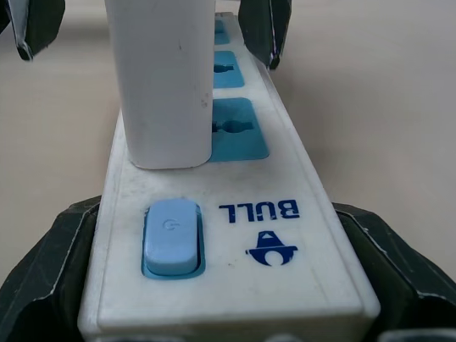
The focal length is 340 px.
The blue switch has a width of 1.1 cm.
